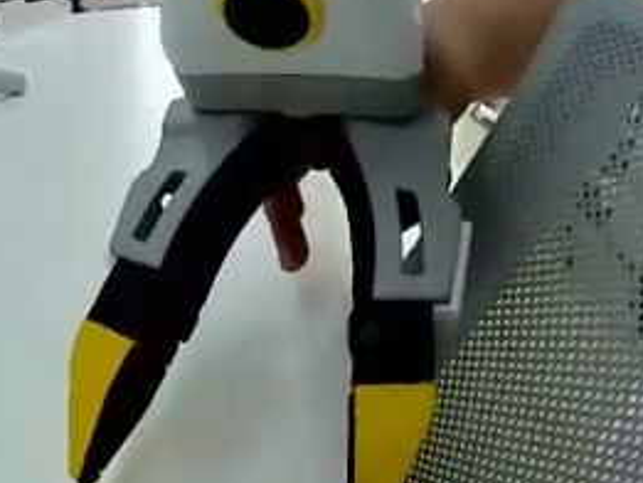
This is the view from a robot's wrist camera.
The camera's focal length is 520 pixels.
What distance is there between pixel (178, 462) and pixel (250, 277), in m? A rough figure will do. 0.11 metres.
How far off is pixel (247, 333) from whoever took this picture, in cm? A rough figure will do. 22 centimetres.
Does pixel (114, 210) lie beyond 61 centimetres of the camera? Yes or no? No.
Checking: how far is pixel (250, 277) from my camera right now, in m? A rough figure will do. 0.26 metres.
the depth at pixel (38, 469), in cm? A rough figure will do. 15 centimetres.
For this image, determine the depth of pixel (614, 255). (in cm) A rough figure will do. 16 centimetres.
